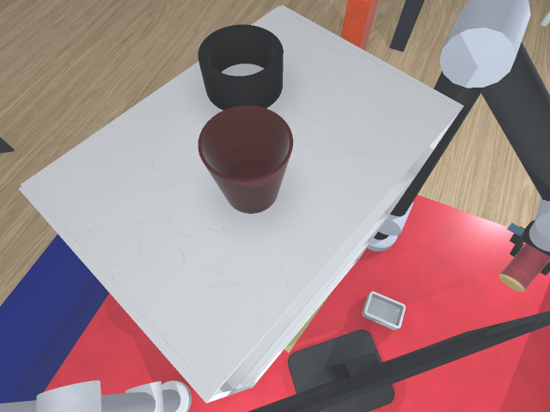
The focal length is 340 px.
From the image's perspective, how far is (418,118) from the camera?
40.3cm

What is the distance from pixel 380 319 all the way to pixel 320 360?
0.178 m

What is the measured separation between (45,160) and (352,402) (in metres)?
1.933

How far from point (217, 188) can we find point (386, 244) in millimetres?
689

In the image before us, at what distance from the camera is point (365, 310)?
2.814ft

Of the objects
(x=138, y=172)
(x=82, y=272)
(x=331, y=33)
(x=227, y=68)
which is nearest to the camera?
(x=138, y=172)

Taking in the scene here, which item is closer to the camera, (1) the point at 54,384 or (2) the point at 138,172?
(2) the point at 138,172

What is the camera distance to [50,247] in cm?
83.5

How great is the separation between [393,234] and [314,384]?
0.406 m

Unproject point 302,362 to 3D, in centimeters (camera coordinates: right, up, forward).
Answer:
(6.5, -37.8, 82.2)

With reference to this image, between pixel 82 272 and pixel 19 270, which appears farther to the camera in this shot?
pixel 19 270

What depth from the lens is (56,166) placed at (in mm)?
374

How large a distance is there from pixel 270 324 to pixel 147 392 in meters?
0.445

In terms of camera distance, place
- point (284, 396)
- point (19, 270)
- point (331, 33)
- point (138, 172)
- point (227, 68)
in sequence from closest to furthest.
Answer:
1. point (138, 172)
2. point (227, 68)
3. point (331, 33)
4. point (284, 396)
5. point (19, 270)

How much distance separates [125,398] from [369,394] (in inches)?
21.70

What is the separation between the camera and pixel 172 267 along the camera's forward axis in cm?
32.2

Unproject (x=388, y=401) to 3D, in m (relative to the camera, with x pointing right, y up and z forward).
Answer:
(0.260, -0.450, 0.785)

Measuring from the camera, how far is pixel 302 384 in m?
0.801

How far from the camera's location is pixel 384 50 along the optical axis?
226.6cm

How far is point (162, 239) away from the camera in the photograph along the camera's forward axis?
33.5cm

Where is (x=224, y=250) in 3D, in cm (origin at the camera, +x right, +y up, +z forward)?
(-4.9, -4.3, 33.0)

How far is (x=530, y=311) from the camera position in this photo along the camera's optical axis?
0.885 m
